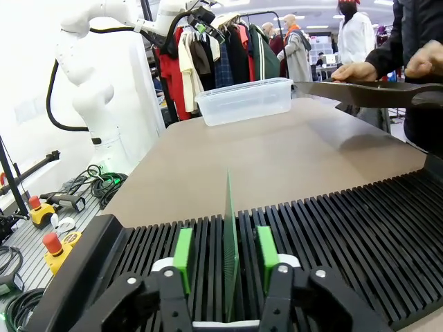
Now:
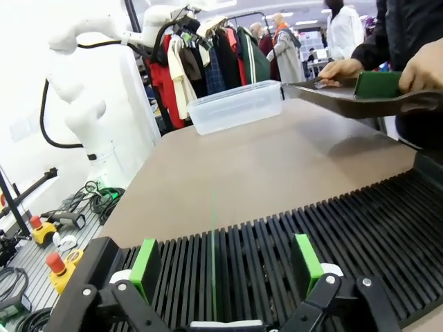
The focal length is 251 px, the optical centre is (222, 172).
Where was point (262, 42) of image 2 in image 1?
[273, 42]
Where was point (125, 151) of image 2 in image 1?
[129, 140]
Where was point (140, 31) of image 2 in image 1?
[152, 20]
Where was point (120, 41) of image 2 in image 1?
[133, 28]
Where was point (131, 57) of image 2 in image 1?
[141, 48]
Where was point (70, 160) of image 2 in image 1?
[73, 143]
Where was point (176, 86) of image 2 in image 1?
[185, 78]
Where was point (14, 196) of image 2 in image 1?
[15, 176]
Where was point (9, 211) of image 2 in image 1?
[8, 190]
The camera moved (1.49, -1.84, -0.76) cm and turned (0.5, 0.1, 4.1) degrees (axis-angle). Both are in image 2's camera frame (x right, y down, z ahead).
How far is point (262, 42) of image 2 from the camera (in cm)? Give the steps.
Same point in image 1: (273, 42)
Lens distortion: too large to triangulate
Depth ≈ 307.4 cm
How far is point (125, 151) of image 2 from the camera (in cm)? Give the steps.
Same point in image 1: (129, 140)
Lens distortion: too large to triangulate
Depth ≈ 191.8 cm
